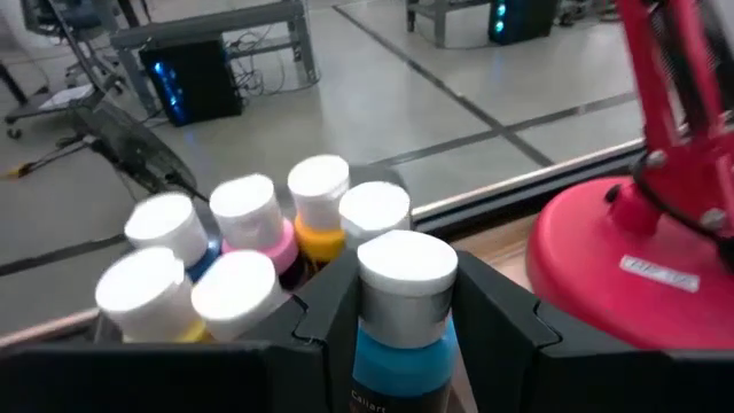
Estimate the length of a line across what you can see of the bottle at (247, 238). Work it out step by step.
Actual size ≈ 2.9 cm
Endpoints: (223, 246), (291, 225)
Size in the image = √((291 - 223)² + (246 - 225)²) = 71 px
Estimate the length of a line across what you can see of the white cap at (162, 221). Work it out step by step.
Actual size ≈ 3.2 cm
Endpoints: (133, 210), (207, 239)
Size in the image = √((207 - 133)² + (239 - 210)²) = 79 px
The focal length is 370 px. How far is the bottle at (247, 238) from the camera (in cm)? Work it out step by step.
Distance from the camera = focal length × actual size / size in the image = 370 × 2.9 / 71 = 15.1 cm
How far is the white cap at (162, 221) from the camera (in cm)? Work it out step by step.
Distance from the camera = focal length × actual size / size in the image = 370 × 3.2 / 79 = 15.0 cm
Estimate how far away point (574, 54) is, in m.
2.744
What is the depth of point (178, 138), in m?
2.304
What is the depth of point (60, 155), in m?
2.229
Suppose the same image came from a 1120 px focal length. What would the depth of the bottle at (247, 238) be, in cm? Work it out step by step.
Distance from the camera = focal length × actual size / size in the image = 1120 × 2.9 / 71 = 45.7 cm
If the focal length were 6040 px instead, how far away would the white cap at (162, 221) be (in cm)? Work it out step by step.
Distance from the camera = focal length × actual size / size in the image = 6040 × 3.2 / 79 = 244.7 cm
